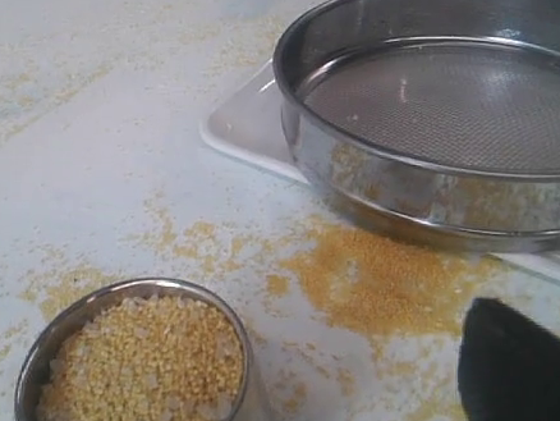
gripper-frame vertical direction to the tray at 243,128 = down
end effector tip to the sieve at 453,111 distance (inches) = 12
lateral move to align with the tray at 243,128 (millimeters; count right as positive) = 17
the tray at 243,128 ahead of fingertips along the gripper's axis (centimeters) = 28
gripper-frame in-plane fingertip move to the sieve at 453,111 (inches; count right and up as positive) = 6, -1
